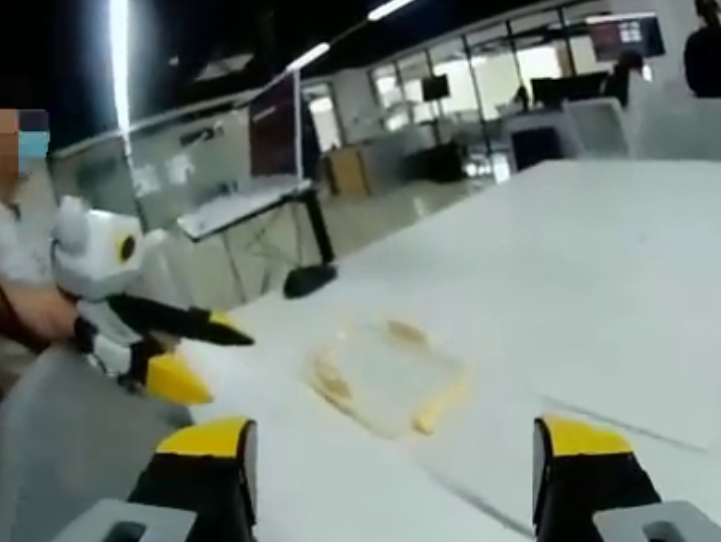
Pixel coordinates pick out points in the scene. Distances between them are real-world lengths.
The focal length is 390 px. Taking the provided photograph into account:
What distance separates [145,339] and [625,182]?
948 millimetres

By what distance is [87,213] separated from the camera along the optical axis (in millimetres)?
268

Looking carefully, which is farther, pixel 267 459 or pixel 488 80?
pixel 488 80

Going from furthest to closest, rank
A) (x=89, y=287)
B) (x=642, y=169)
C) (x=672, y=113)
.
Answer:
1. (x=672, y=113)
2. (x=642, y=169)
3. (x=89, y=287)

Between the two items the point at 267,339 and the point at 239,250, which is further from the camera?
the point at 239,250

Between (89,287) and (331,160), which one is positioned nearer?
(89,287)

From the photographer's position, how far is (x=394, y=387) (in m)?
0.362

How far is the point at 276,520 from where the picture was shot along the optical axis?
0.244m

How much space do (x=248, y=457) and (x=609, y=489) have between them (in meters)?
0.089

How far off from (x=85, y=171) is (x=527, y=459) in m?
5.556

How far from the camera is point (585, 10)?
3.450 metres

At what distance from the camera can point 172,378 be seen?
0.803 ft

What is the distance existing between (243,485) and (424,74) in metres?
5.318

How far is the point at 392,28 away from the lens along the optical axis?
4.512m

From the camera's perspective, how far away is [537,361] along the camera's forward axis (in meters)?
0.333

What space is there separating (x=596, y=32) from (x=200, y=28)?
158.20 inches

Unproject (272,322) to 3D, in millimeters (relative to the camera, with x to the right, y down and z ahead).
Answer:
(-132, 78, 574)

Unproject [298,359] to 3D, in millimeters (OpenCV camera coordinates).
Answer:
(-74, 106, 457)

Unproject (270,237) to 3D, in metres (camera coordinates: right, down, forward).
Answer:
(-0.266, -0.095, 1.136)

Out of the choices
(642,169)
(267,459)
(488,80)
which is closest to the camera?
(267,459)

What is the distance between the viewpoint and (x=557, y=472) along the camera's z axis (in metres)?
0.079

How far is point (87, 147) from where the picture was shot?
13.212 ft

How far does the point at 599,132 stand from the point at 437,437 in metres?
2.373
